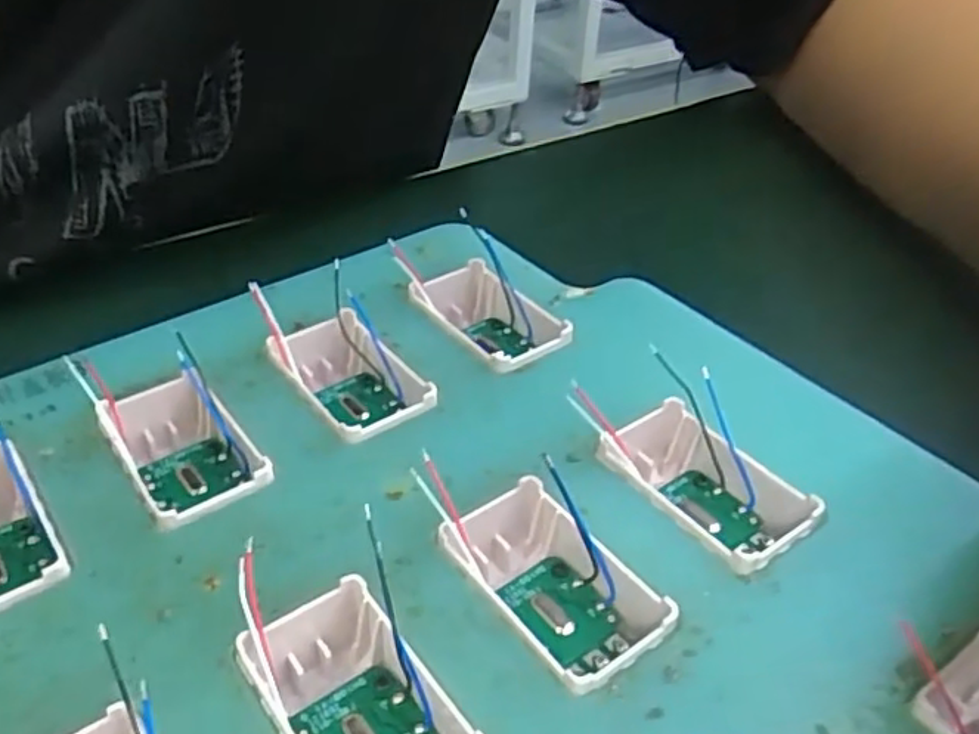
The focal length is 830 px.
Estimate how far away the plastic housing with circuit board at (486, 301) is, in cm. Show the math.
Endpoints: (412, 280), (530, 365)
Physical size ≈ 3.0 cm
Size in pixels = sqrt((530 - 412)^2 + (365 - 280)^2) = 145 px
Distance from the camera = focal length * physical size / size in pixels = 830 * 3.0 / 145 = 17.2 cm
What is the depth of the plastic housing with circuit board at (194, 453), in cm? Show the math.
Endpoints: (152, 386), (221, 507)
Physical size ≈ 2.4 cm
Size in pixels = sqrt((221 - 152)^2 + (507 - 386)^2) = 139 px
Distance from the camera = focal length * physical size / size in pixels = 830 * 2.4 / 139 = 14.3 cm
